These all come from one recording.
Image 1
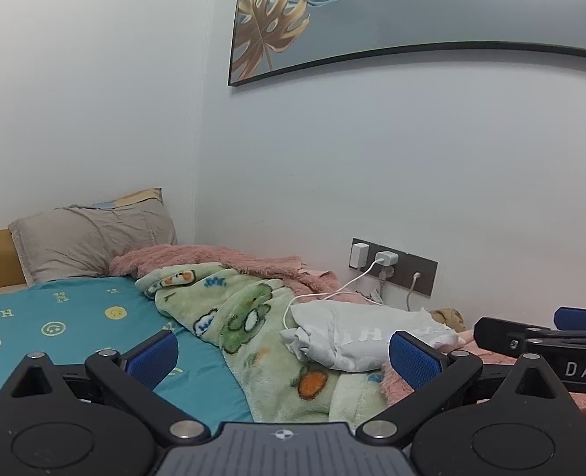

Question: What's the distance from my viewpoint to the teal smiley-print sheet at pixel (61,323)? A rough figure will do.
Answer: 75 centimeters.

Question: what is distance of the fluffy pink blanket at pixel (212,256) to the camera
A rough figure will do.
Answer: 108 centimeters.

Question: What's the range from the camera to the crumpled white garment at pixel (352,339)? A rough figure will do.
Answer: 49 centimeters.

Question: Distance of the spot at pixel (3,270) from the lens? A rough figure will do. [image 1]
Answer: 90 centimeters.

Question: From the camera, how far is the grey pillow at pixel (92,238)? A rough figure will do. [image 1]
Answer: 111 centimeters.

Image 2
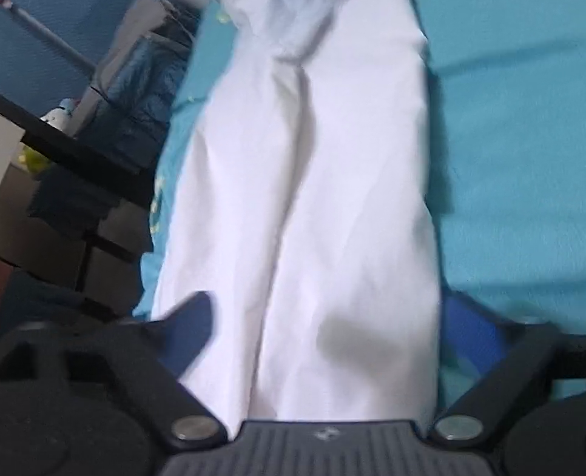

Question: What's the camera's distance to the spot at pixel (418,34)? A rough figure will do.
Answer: 28 centimeters.

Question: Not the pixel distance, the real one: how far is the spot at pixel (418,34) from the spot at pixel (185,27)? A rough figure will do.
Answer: 99 centimeters.

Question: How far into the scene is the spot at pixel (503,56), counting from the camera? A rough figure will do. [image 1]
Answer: 55 centimeters.

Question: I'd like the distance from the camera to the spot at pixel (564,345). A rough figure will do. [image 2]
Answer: 8 centimeters.

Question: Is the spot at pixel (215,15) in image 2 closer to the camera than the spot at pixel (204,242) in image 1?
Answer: Yes.

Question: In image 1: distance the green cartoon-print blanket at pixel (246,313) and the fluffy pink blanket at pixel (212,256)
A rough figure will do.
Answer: 37 centimeters.

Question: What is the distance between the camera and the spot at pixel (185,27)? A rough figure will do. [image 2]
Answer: 109 centimeters.

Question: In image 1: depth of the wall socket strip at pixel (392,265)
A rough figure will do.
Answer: 82 centimeters.

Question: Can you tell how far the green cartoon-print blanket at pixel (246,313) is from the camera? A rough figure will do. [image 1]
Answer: 76 centimeters.

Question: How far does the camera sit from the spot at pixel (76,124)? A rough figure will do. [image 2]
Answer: 109 centimeters.

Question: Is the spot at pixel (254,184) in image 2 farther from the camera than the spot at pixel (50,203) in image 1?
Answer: No.

